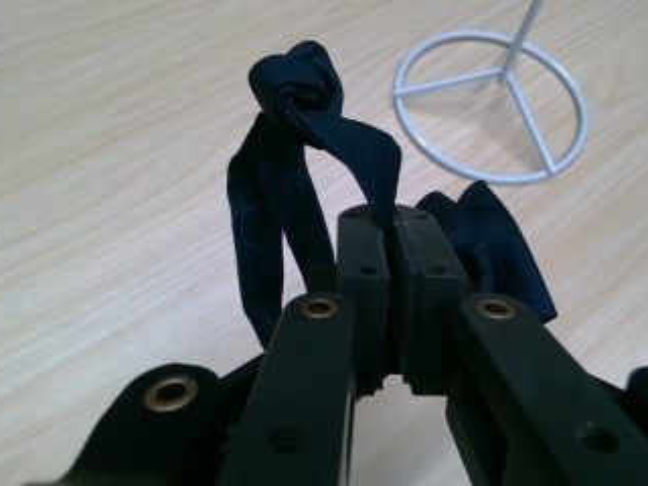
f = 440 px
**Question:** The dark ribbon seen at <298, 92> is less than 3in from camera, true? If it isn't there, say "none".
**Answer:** No

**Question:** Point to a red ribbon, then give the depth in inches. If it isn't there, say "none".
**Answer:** none

